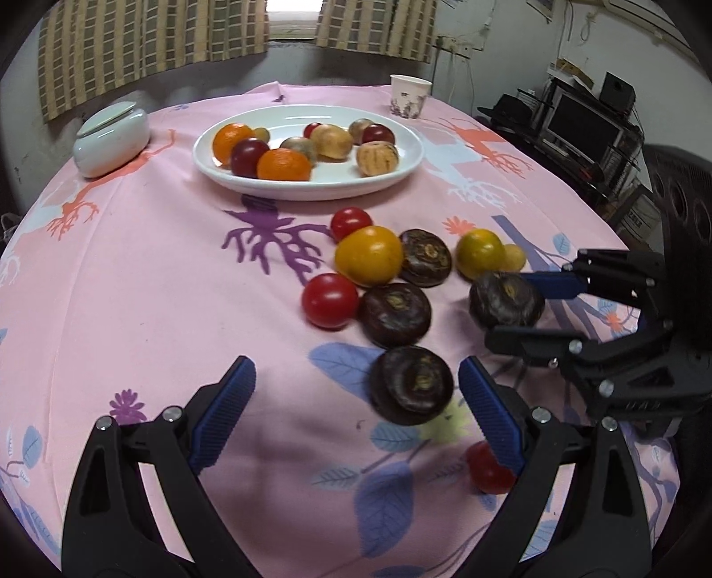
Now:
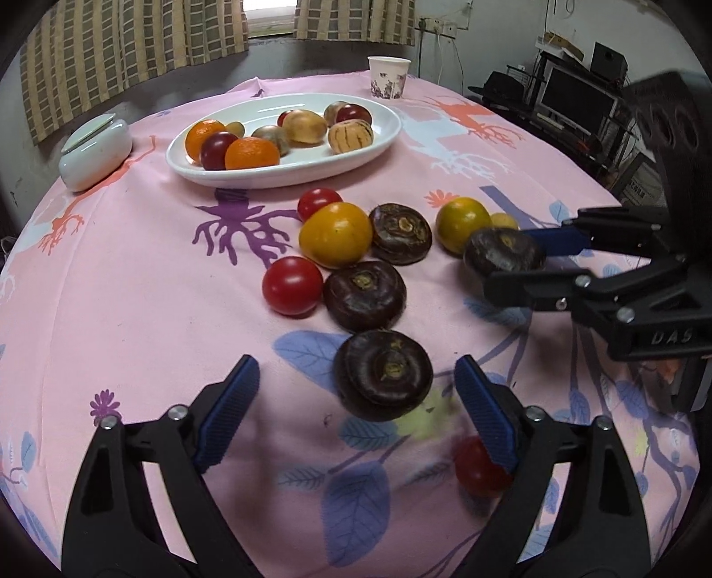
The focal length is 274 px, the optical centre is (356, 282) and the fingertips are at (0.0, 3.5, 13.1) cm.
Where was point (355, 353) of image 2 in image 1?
[392, 366]
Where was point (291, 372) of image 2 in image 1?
[326, 381]
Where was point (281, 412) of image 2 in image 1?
[316, 417]
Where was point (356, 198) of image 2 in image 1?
[383, 220]
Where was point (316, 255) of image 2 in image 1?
[351, 273]
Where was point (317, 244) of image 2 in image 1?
[354, 264]
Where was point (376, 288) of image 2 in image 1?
[408, 308]
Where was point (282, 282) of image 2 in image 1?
[322, 297]
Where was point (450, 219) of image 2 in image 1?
[470, 249]
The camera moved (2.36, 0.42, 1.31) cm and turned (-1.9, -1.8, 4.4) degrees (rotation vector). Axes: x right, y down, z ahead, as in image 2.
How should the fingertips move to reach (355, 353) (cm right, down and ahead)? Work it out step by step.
Match in image 1: (392, 366)
Lens distortion: small
With the camera's turn undone = (392, 366) rotated by (1.9, 1.8, -4.4) degrees = (406, 353)
Disparity in x = 406 - 355 = 51 px
Pixels from centre = 406 - 356 = 50 px
Depth = (focal length · move right - pixels from centre · move ahead) / disparity = (274 · 2.36 - 50 · 1.31) / 51 = (646.64 - 65.5) / 51 = 581.14 / 51 = 11.4 cm
Right of the camera = (x - centre x) · depth / focal length = (355 - 356) · 11.4 / 274 = 0.0 cm
Down from the camera = (y - centre y) · depth / focal length = (353 - 282) · 11.4 / 274 = 3.0 cm
Offset = (right, down, depth) - fingertips = (0.0, 3.0, 11.4) - (0.0, 3.5, 13.1) = (0.0, -0.5, -1.7) cm
If I closed now, would that point be between the fingertips? yes
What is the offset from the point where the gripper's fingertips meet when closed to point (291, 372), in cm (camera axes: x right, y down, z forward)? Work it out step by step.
Match in image 1: (326, 381)
Lens distortion: small
With the camera's turn undone = (326, 381) rotated by (1.9, 1.8, -4.4) degrees = (342, 372)
Disparity in x = 342 - 291 = 51 px
Pixels from centre = 342 - 356 = -14 px
Depth = (focal length · move right - pixels from centre · move ahead) / disparity = (274 · 2.36 - (-14) · 1.31) / 51 = (646.64 - (-18.34)) / 51 = 664.98 / 51 = 13.0 cm
Right of the camera ≈ -3.3 cm
Down from the camera ≈ 4.6 cm
Offset = (right, down, depth) - fingertips = (-3.3, 4.6, 13.0) - (0.0, 3.5, 13.1) = (-3.3, 1.1, -0.1) cm
If I closed now, would that point be between the fingertips? maybe
